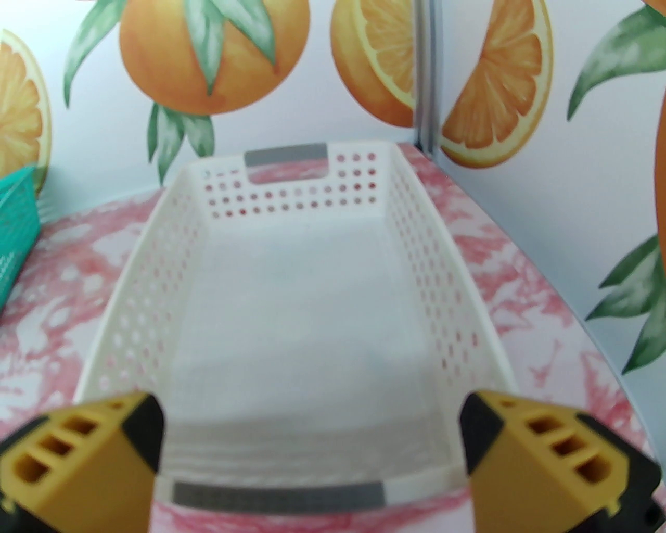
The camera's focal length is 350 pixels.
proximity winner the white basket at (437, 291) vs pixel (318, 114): the white basket at (437, 291)
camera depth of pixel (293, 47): 16.5 inches
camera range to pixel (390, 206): 12.9 inches
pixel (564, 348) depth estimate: 8.4 inches
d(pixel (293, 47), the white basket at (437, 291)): 15.2 inches
